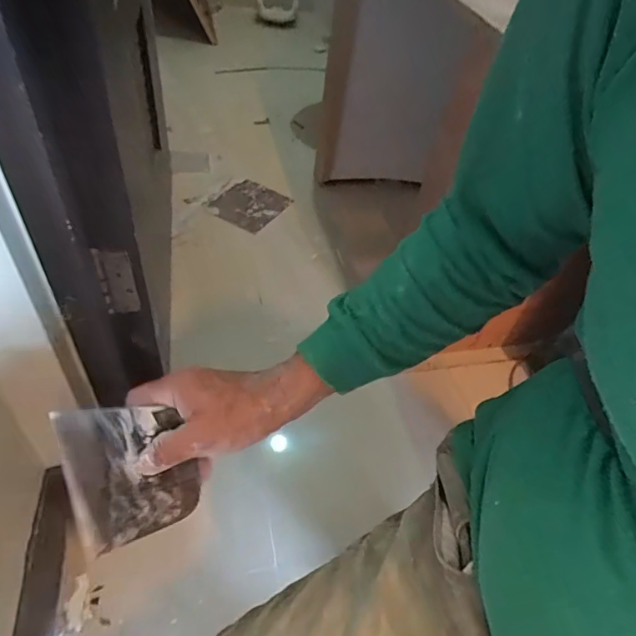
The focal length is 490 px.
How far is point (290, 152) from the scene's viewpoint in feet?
4.87

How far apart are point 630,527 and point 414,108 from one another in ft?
3.65

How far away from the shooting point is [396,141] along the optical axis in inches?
48.32

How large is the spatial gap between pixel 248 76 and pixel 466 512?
5.849ft

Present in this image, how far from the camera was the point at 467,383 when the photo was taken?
91.8 cm

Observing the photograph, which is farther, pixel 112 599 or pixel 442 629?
pixel 112 599

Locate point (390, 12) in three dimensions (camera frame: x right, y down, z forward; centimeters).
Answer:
(13.5, -57.0, 91.2)

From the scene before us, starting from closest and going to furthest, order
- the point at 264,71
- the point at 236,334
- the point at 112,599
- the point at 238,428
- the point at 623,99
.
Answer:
1. the point at 623,99
2. the point at 238,428
3. the point at 112,599
4. the point at 236,334
5. the point at 264,71

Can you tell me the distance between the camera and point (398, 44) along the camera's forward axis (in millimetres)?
997

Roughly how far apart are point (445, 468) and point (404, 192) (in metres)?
1.04

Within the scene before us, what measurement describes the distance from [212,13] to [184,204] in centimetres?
129.1

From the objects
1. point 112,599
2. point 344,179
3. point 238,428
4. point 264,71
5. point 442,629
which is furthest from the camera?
point 264,71

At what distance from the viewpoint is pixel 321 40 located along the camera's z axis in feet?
7.32

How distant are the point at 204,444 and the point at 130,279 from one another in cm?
31.2

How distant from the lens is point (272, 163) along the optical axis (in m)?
1.47

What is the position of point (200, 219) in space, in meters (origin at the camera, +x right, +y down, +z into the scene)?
(-0.273, -0.229, 1.141)

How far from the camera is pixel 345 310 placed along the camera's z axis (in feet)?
1.31

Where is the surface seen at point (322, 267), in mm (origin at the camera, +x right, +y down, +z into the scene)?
(10, -115, 1117)

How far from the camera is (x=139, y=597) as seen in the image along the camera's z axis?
1.942ft

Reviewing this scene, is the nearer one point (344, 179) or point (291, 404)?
point (291, 404)

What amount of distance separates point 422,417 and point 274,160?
36.73 inches

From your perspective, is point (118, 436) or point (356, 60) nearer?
point (118, 436)

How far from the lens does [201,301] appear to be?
99.2 centimetres
